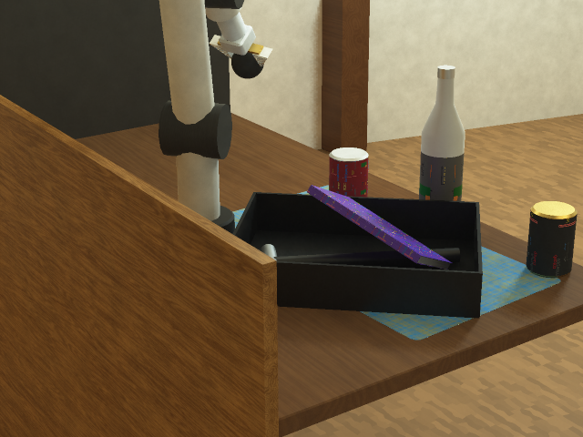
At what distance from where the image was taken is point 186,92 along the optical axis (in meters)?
1.810

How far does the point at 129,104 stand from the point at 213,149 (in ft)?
2.467

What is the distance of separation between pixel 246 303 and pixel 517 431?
138.9 cm

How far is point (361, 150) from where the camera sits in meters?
2.047

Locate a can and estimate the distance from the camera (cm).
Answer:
(551, 238), 174.5 cm

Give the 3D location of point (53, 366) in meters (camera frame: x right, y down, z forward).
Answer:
(-0.443, 0.275, 2.013)

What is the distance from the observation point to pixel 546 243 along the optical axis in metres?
1.751

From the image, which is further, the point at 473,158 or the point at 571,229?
the point at 473,158

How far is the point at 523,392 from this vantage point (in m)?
2.692

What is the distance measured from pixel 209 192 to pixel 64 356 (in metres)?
0.399

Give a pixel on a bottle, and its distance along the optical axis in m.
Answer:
[443, 145], 1.873 m

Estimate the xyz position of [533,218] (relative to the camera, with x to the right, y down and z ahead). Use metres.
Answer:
(0.393, 0.001, 1.759)

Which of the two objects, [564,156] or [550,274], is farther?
[564,156]

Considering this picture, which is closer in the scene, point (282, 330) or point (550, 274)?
point (282, 330)

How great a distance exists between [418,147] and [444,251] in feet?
9.003

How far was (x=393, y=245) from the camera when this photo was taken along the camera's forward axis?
168.3 centimetres

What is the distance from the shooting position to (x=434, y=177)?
1.899 meters

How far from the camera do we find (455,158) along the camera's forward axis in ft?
6.189

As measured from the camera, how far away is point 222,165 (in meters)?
2.312
